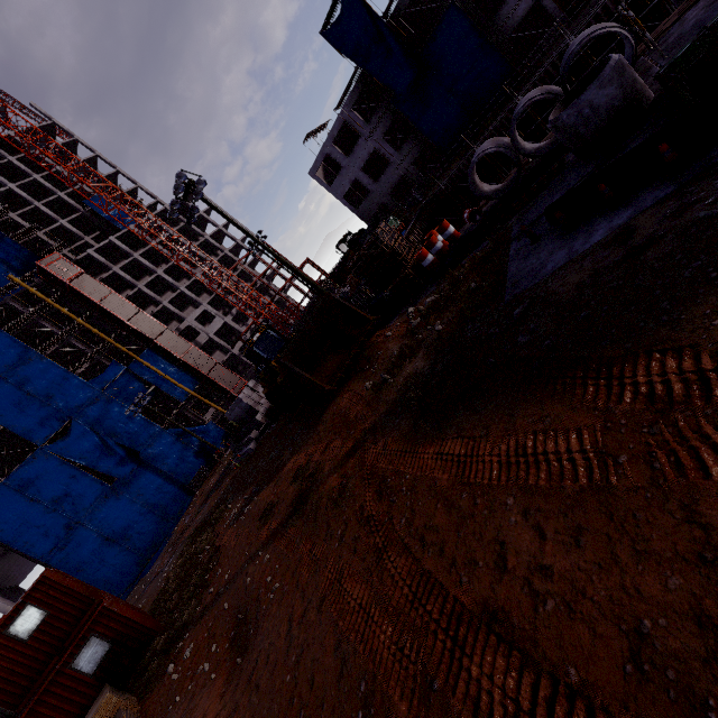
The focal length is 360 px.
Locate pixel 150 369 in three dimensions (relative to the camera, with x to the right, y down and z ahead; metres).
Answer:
(-27.15, 1.39, 46.84)

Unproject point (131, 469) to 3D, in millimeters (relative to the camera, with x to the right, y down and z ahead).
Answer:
(-25668, 12486, 40562)

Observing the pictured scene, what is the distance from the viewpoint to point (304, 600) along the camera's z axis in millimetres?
6797

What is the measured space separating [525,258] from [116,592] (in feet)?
154

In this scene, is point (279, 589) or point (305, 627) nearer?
point (305, 627)

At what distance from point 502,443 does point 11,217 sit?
72884 millimetres

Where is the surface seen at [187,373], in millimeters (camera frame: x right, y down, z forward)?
(-23456, 1923, 49219)

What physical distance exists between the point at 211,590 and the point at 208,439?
37532mm

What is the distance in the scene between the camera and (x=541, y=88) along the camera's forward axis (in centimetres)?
1090

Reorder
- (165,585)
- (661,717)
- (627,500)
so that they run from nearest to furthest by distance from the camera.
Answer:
(661,717), (627,500), (165,585)

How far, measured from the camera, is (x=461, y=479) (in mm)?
5258

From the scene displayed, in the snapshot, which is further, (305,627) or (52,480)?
(52,480)

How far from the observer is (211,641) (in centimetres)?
972

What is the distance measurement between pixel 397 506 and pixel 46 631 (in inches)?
690

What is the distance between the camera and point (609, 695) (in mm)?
2547

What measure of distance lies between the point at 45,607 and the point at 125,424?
3182 cm

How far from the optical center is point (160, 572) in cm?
2614

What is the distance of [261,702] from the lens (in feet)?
19.4

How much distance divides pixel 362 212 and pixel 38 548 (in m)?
47.9

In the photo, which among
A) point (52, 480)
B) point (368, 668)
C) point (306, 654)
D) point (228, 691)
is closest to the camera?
point (368, 668)

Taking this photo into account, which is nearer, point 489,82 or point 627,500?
point 627,500

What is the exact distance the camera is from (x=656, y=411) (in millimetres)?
3486

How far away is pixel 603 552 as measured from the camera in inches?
124
